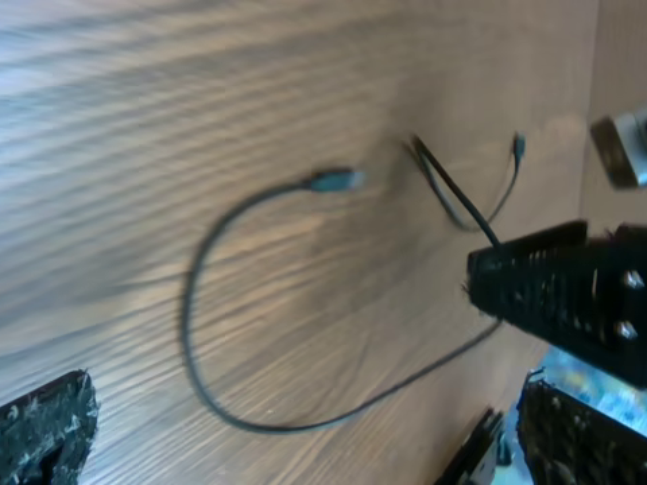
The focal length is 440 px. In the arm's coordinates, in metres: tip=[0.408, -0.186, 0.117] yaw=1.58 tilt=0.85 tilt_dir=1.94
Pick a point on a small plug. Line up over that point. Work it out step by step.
Small plug: at (340, 179)
Where the gripper would land: (85, 282)
Offset right in the image ≈ 0.161 m
Offset up in the image ≈ 0.039 m
Image right, in the arm's axes = (cos(yaw), sin(yaw)) = (cos(1.58), sin(1.58)) = (-0.009, 1.000)
Image up, in the arm's axes = (-sin(yaw), cos(yaw)) = (-1.000, -0.009)
Move = offset right × image right + offset up × image up = 0.161 × (-0.009, 1.000) + 0.039 × (-1.000, -0.009) = (-0.040, 0.161) m
New position = tip + move = (0.408, -0.186) + (-0.040, 0.161) = (0.368, -0.025) m
Length of the move = √((-0.040)² + 0.161²) = 0.166 m
Lined up before moving (within 0.02 m)? 0.166 ≥ 0.02, so no
